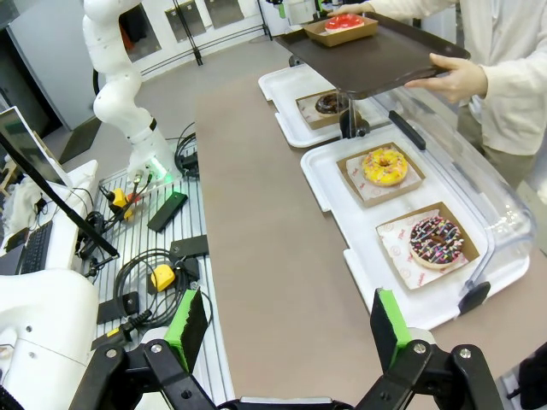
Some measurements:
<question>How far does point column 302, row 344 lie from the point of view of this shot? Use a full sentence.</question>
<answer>The z-distance from the camera to point column 302, row 344 is 45.6 cm.</answer>
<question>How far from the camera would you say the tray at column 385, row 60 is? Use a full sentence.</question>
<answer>The distance from the camera to the tray at column 385, row 60 comes out to 51.6 cm.</answer>
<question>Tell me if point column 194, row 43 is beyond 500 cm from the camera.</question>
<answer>no</answer>
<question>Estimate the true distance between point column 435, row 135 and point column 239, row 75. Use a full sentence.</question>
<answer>The direct distance between point column 435, row 135 and point column 239, row 75 works out to 278.4 cm.</answer>
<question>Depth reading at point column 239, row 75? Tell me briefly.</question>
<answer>Point column 239, row 75 sits 301.9 cm from the camera.</answer>
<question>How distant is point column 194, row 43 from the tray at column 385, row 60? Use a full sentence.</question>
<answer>The direct distance between the tray at column 385, row 60 and point column 194, row 43 works out to 380.4 cm.</answer>
